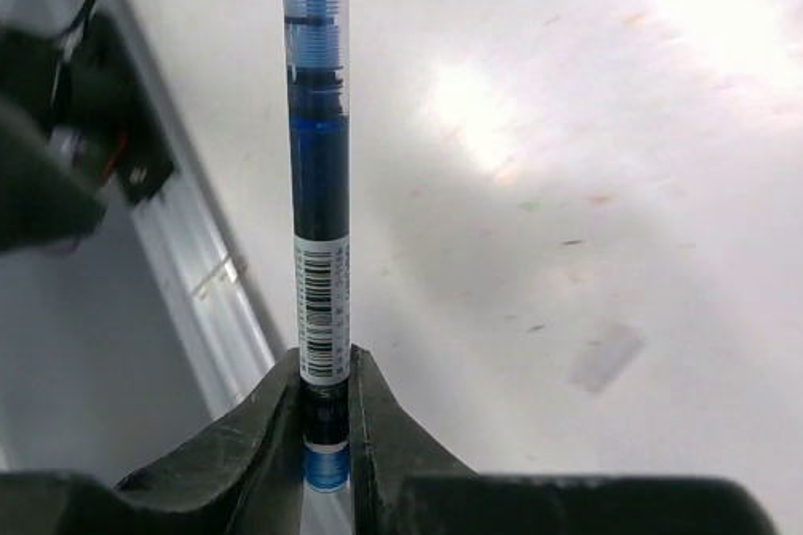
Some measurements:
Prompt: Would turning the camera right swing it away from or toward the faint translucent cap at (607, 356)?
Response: Toward.

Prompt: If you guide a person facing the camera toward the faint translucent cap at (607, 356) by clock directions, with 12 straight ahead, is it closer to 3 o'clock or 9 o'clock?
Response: 9 o'clock.

